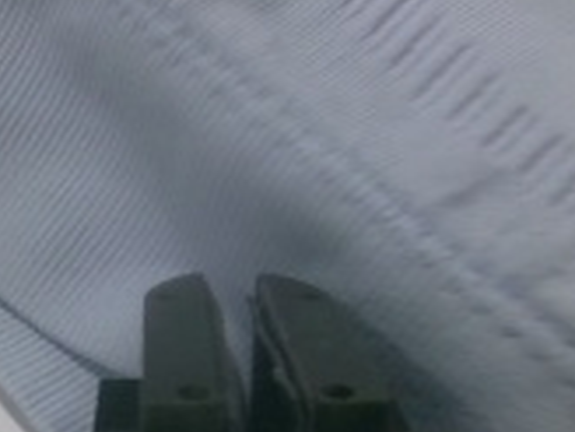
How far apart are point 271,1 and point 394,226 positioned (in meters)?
0.043

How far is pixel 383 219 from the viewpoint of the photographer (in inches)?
4.09

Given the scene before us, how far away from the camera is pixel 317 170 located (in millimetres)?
114

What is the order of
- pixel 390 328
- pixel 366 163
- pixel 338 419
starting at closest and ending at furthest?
pixel 338 419, pixel 390 328, pixel 366 163

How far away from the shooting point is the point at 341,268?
96mm

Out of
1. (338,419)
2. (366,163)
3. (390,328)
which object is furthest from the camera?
(366,163)

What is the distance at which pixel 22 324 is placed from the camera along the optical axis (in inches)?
4.17

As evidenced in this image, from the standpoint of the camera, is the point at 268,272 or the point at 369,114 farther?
the point at 369,114

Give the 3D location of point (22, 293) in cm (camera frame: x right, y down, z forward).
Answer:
(-3.9, 1.1, 10.7)

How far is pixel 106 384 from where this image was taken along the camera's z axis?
0.085 metres

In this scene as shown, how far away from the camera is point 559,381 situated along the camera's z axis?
91mm

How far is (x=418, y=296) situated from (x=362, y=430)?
0.025m

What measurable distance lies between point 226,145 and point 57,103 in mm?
27

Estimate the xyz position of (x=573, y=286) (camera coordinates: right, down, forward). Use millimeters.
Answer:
(37, 10, 108)

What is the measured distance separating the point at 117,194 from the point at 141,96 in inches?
0.57

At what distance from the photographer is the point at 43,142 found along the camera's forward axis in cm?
10.6

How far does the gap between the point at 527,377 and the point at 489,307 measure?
0.061ft

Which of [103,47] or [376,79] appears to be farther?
[376,79]

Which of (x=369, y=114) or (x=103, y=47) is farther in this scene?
(x=369, y=114)

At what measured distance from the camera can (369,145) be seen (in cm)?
11.8

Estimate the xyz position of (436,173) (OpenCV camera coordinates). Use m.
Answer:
(0.021, -0.006, 0.116)

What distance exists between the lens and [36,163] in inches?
4.20

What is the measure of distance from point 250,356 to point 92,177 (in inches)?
1.32
